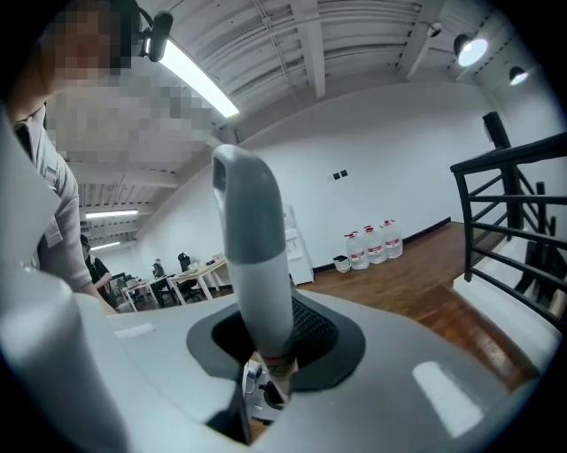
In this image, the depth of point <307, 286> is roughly 6.2 ft.
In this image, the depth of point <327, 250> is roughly 7.0 ft.
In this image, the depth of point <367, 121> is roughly 5.4 ft.
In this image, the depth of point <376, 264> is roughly 5.4 ft.
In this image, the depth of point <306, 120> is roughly 6.3 ft.
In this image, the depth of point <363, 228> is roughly 6.3 ft.
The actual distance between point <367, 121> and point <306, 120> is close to 3.3 ft.
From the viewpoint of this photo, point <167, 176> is 8.4 ft away.
